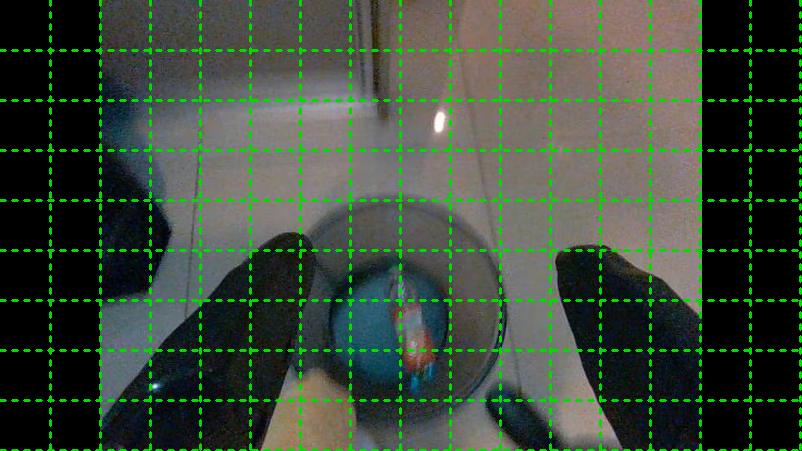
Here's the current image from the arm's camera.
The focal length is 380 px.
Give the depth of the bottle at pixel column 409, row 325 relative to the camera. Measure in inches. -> 23.4 inches.
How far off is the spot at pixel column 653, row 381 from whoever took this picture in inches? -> 2.6 inches.
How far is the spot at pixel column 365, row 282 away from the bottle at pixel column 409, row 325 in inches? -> 4.3 inches.
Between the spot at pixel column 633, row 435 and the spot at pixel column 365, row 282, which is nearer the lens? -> The spot at pixel column 633, row 435.
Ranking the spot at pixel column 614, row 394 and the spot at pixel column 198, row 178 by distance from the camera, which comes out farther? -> The spot at pixel column 198, row 178.
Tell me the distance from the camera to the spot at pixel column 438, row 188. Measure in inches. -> 29.2 inches.
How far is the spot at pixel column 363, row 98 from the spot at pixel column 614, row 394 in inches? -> 29.9 inches.
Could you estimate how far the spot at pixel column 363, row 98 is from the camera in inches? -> 30.3 inches.
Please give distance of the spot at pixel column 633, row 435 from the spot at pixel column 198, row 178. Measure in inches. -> 32.1 inches.
